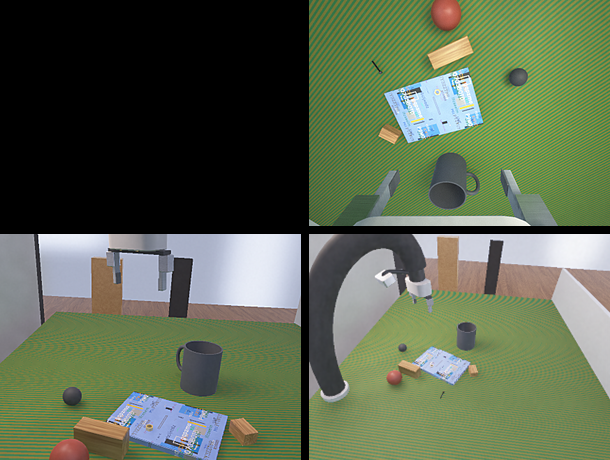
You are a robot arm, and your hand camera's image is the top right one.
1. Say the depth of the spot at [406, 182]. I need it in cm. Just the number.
50.4
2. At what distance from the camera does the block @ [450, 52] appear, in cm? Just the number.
31.2
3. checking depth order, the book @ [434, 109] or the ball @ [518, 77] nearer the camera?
ball
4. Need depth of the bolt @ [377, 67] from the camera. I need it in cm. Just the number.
36.9
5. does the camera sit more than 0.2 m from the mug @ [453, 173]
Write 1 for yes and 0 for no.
1
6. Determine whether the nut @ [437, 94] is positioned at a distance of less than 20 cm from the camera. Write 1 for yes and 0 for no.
0
